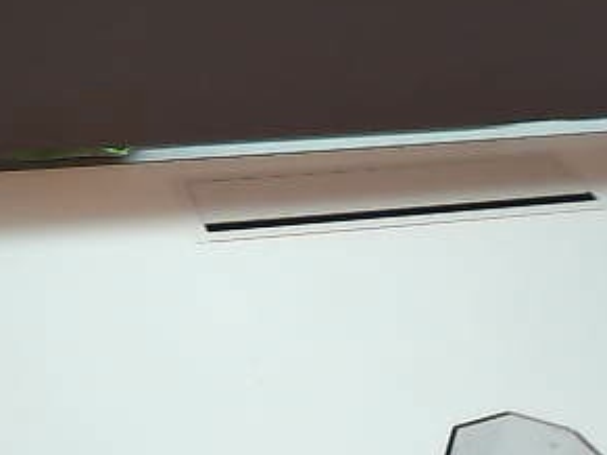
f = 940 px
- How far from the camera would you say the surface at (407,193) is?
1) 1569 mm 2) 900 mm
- 2
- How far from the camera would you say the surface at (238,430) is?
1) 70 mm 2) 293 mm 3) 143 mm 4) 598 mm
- 4
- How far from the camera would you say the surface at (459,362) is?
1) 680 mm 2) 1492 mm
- 1
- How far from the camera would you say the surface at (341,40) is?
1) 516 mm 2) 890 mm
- 2
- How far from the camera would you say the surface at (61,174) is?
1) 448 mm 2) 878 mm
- 2
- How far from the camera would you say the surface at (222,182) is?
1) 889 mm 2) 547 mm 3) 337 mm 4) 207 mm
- 1
